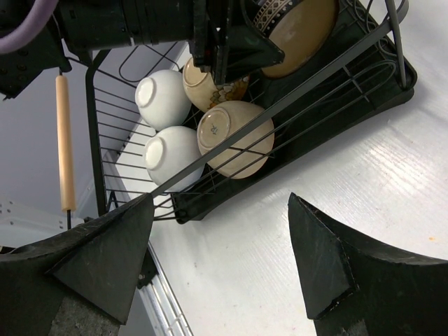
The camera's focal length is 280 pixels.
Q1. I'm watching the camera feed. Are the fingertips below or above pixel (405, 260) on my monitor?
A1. The fingertips appear above pixel (405, 260) in the image.

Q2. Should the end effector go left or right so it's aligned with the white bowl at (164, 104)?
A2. Pretty sure it's left.

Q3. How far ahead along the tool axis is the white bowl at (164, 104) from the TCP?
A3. Looks like 31.2 cm.

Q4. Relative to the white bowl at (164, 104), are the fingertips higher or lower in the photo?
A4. In the photo, the fingertips appear lower than the white bowl at (164, 104).

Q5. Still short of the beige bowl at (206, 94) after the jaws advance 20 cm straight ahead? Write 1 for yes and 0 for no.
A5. 1

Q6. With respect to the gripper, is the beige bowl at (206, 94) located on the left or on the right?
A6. That's left.

